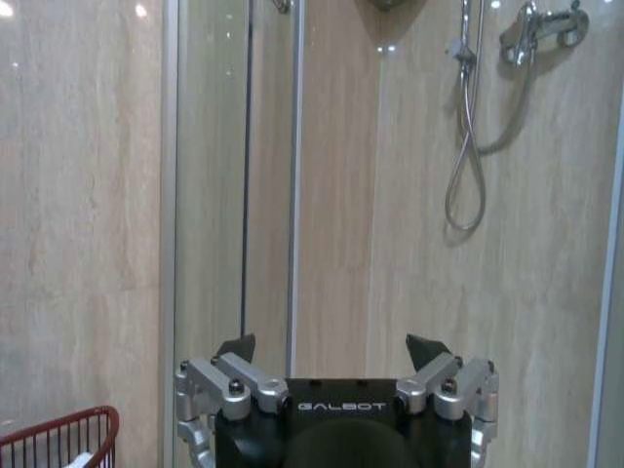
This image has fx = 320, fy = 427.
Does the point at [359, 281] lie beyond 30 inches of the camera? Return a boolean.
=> True
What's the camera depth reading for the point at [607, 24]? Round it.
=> 32 inches.
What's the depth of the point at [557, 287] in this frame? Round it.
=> 35 inches.
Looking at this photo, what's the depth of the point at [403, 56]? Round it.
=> 48 inches.
